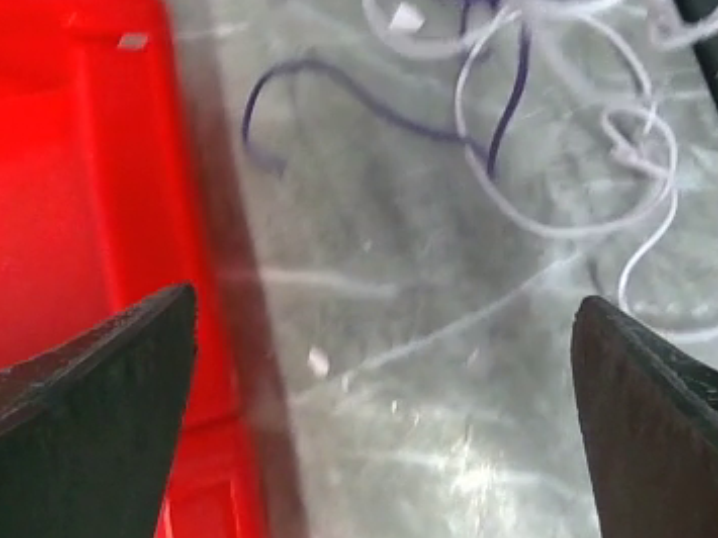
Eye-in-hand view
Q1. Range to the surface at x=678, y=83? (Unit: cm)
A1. Close to 21.4 cm.

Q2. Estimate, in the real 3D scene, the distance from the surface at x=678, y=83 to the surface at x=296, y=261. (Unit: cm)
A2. Approximately 12.3 cm.

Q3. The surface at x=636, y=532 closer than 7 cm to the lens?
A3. nope

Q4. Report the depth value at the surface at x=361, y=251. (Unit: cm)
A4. The depth is 23.9 cm.

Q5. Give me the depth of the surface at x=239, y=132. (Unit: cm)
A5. 24.7 cm.

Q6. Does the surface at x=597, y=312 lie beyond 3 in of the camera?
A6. yep

